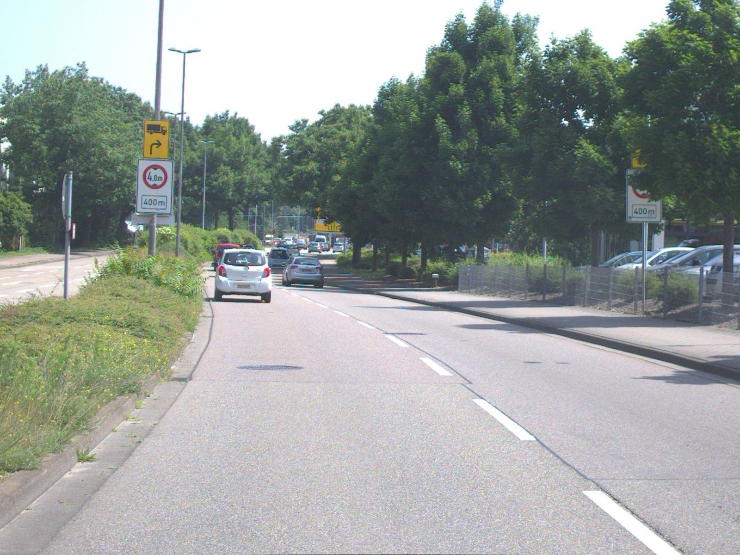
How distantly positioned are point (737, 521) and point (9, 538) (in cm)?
411

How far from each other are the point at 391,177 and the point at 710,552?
5830 centimetres

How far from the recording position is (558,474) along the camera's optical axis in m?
11.2

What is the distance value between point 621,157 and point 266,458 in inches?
1275

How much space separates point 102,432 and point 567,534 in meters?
4.24

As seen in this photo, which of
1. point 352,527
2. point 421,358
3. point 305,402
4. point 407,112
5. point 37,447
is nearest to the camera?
point 352,527

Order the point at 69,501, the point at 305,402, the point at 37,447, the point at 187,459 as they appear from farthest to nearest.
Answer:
the point at 305,402 > the point at 187,459 > the point at 37,447 > the point at 69,501

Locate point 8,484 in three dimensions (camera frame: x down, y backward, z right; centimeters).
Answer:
(125, -959, -219)

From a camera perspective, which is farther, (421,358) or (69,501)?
(421,358)

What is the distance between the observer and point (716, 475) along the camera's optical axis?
11.1 metres

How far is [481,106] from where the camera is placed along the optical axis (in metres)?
63.3

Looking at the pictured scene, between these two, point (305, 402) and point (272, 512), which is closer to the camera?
point (272, 512)

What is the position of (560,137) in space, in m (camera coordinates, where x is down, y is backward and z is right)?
(-3.88, -44.29, 5.32)

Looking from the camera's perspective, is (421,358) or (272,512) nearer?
(272,512)

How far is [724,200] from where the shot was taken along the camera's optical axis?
32492 millimetres

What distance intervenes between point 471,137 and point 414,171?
11.4 feet

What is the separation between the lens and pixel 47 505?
953cm

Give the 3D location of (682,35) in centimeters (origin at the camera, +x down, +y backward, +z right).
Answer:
(-521, -3430, 678)

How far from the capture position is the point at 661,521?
919cm

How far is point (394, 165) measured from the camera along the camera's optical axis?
66.4 metres

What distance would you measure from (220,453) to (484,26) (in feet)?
181

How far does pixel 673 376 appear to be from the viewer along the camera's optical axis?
19924 millimetres

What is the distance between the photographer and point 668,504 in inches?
388
